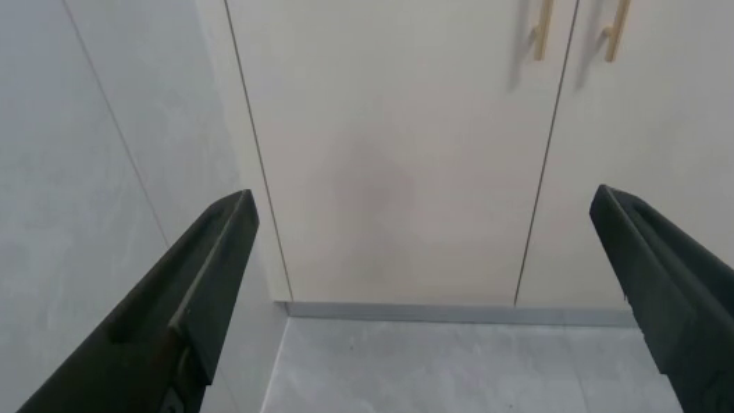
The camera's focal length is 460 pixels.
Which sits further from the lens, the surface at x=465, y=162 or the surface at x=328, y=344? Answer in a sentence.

Between the surface at x=328, y=344 and the surface at x=465, y=162, the one lying at greater depth is the surface at x=328, y=344.

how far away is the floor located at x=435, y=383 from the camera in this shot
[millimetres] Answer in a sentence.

The distance between the lens and the floor located at x=435, y=383 is 778 mm.

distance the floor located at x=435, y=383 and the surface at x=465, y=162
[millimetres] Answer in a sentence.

A string stretched from the floor located at x=435, y=383 to the surface at x=465, y=162 would measure 407 mm.

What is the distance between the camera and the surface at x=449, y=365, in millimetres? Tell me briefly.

The depth at the surface at x=449, y=365 is 801 mm.

